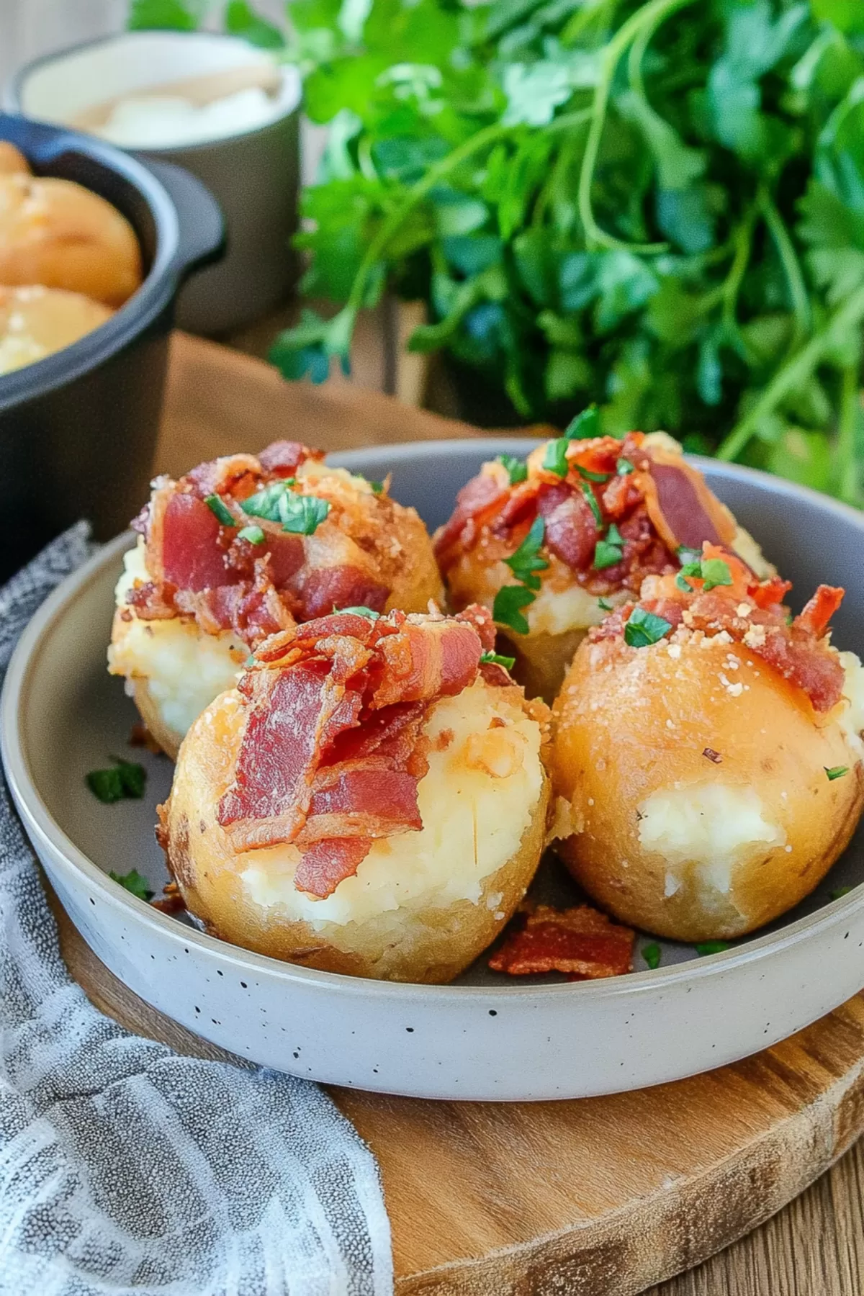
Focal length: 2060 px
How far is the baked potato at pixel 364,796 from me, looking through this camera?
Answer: about 35.1cm
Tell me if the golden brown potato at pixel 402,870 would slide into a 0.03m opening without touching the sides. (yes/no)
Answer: no
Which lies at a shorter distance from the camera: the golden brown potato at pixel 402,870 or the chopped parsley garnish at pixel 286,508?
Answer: the golden brown potato
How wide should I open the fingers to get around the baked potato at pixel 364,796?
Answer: about 6.9cm
